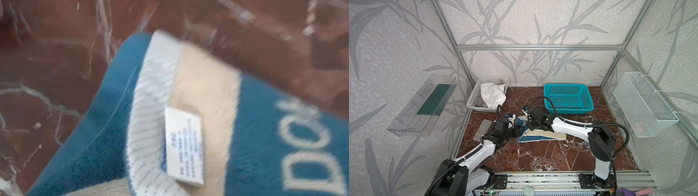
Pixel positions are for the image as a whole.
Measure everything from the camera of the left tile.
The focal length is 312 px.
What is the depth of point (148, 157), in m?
0.13
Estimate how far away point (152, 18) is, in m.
0.23
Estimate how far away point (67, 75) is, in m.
0.21
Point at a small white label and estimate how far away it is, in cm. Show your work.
Location: (183, 145)
Edge pixels: (165, 147), (202, 146)
Size in pixels = √((202 − 165)² + (147 − 146)²) = 37 px
Physical size ≈ 1.8 cm
Distance = focal length × physical size / size in pixels = 312 × 1.8 / 37 = 15.2 cm
